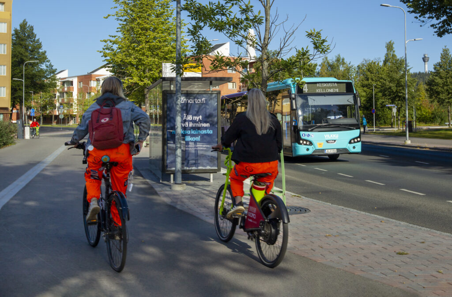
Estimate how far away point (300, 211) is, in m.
7.90
